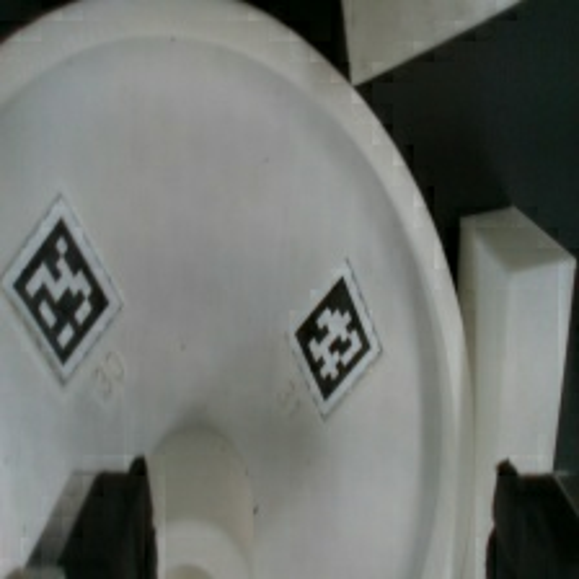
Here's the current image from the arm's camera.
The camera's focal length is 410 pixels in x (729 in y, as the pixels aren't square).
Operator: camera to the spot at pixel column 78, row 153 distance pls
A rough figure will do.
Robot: 12 cm
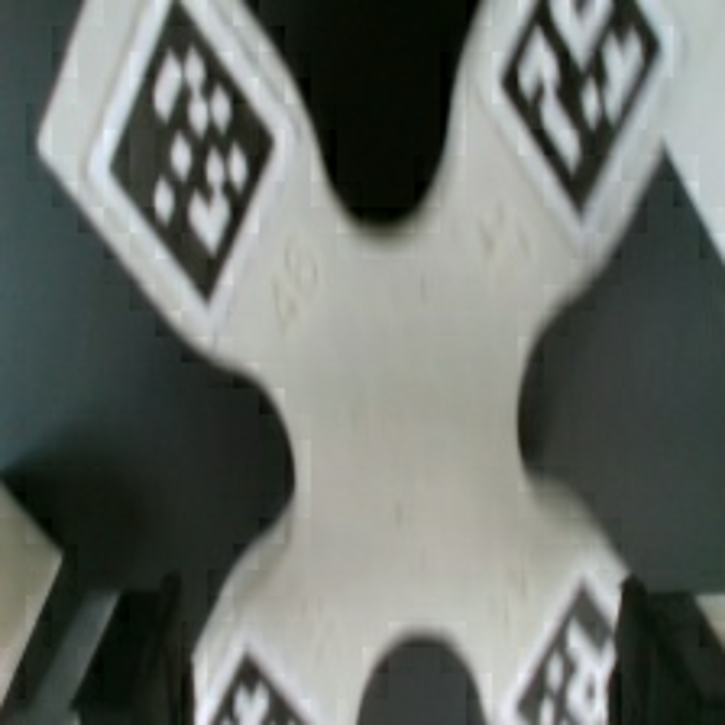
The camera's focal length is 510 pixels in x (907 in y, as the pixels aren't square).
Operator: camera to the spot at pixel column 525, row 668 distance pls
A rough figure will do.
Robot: 10 cm
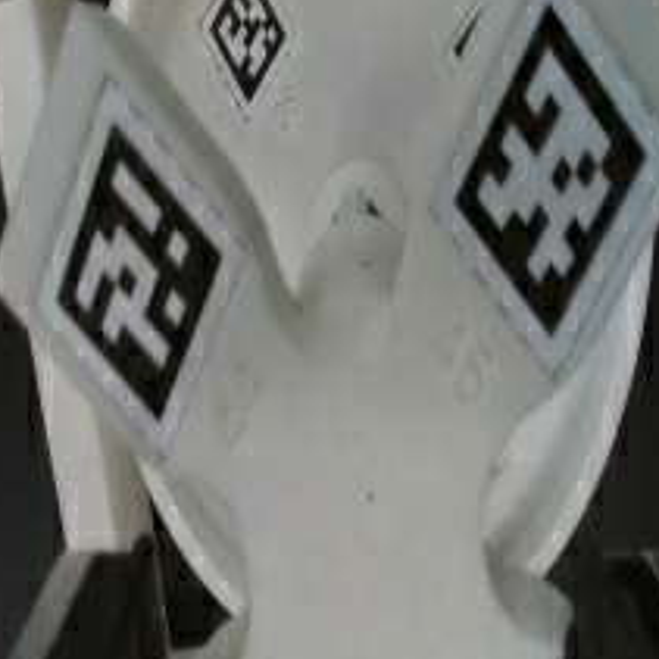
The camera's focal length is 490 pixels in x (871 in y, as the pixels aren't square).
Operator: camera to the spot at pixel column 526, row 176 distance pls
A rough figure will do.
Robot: 7 cm
